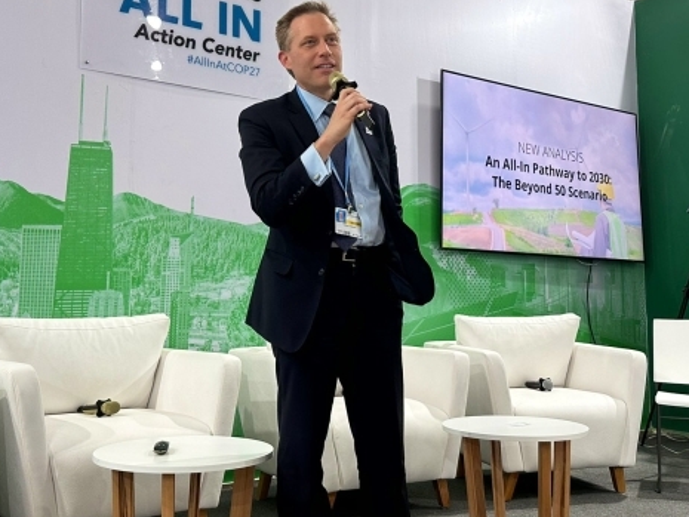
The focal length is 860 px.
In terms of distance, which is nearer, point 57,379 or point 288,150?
point 288,150

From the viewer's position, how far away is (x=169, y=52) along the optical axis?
3.87m

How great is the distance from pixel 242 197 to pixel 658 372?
2.37m

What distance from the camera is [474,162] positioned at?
4969 millimetres

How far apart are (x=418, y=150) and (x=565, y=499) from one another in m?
2.38

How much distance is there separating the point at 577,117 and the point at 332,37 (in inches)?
145

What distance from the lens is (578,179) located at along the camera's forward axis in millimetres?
5487

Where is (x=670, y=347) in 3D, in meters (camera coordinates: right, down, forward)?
(1.74, 0.47, 4.62)

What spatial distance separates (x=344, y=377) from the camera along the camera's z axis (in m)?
2.24

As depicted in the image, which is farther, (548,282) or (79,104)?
(548,282)

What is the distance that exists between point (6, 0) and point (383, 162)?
2025mm

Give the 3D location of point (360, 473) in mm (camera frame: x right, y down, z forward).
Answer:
(42, 550, 2252)

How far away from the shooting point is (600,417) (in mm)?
3920

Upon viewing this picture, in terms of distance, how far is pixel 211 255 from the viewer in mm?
3966

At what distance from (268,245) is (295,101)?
41 centimetres

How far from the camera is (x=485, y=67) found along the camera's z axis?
5178 mm

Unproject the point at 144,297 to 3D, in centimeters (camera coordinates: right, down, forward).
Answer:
(-87, 17, 376)

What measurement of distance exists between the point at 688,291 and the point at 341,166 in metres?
3.60

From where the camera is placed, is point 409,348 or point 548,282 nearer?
point 409,348

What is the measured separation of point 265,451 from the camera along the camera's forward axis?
2296 millimetres

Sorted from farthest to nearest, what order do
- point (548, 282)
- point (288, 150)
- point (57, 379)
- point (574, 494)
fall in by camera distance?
1. point (548, 282)
2. point (574, 494)
3. point (57, 379)
4. point (288, 150)

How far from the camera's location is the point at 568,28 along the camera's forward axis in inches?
224

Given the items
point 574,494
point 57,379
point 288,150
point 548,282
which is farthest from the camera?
point 548,282
